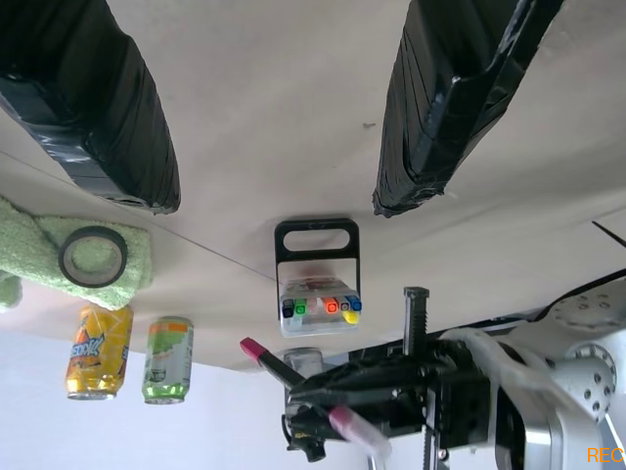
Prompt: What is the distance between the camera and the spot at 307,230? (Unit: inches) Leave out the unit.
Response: 13.3

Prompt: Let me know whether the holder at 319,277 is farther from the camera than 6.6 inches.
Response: Yes

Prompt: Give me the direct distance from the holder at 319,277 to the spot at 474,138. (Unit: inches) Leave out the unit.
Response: 12.9

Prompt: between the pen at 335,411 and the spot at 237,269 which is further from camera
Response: spot at 237,269

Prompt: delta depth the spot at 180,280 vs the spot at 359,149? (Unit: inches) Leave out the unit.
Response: 6.3

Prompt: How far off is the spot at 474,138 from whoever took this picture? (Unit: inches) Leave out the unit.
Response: 2.6

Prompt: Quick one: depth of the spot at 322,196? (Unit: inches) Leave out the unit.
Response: 12.5

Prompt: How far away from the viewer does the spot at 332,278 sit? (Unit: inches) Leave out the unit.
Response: 15.0

